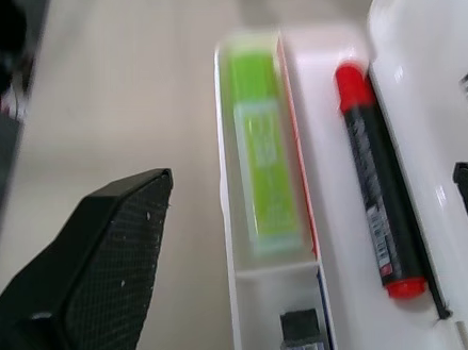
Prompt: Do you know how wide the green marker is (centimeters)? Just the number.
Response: 2.1

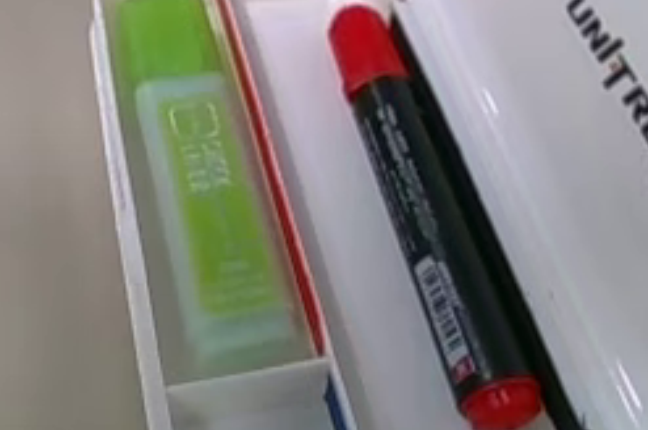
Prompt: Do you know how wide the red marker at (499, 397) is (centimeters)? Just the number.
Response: 1.5

